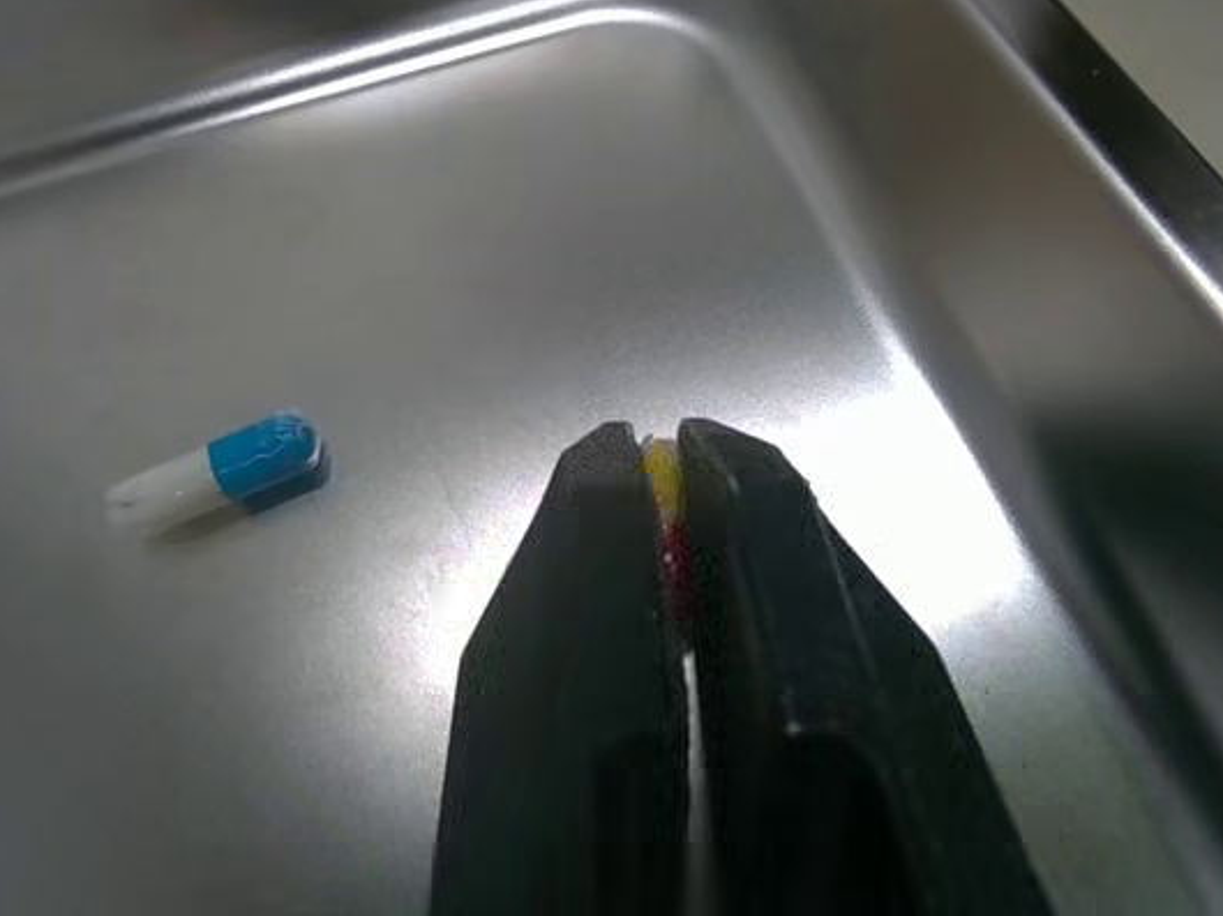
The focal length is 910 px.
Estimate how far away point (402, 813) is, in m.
0.089
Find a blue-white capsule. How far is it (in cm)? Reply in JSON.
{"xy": [264, 464], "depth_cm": 10.3}
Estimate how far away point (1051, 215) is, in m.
0.101
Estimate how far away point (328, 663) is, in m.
0.096
